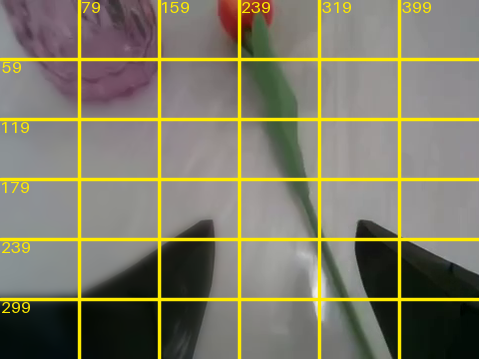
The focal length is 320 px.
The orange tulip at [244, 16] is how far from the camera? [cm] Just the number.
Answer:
18.3
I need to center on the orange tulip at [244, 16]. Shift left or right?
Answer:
left
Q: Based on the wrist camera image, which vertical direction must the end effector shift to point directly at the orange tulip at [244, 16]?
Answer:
up
